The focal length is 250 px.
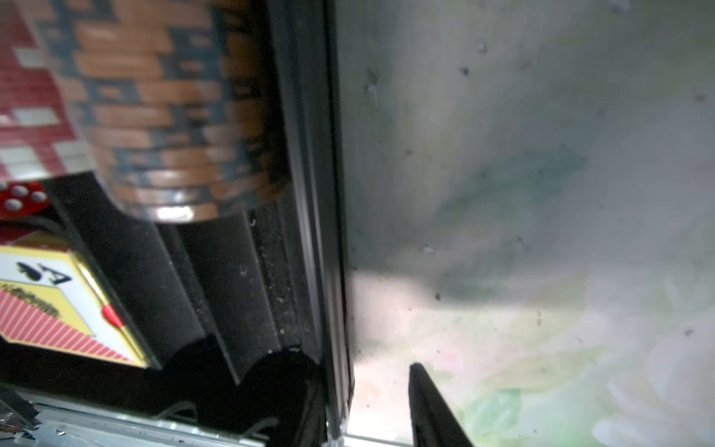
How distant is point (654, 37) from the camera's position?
6.1 centimetres

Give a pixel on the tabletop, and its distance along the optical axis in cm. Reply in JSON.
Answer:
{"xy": [503, 155], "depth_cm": 7.9}

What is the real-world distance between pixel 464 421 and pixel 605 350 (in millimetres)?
82

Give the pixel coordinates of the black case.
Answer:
[309, 155]

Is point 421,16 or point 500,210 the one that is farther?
point 500,210

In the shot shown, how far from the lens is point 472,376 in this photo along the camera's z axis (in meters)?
0.127

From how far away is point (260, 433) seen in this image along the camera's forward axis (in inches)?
2.42

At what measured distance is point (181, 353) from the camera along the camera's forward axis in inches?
5.12

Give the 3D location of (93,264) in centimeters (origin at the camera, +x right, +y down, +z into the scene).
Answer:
(-9.9, 1.3, 9.3)

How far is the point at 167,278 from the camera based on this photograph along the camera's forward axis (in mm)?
112

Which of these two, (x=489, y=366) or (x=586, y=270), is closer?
(x=586, y=270)

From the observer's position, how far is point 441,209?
0.090m

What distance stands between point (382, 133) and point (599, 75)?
0.059 metres

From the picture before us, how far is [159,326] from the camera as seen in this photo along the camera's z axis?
4.62 inches

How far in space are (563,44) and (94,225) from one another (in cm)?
15.7

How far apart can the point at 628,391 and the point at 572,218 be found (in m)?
0.095

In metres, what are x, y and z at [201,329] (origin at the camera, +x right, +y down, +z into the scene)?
(-0.080, 0.048, 0.128)

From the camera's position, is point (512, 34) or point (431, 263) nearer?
point (512, 34)

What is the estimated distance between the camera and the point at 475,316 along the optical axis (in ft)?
0.360
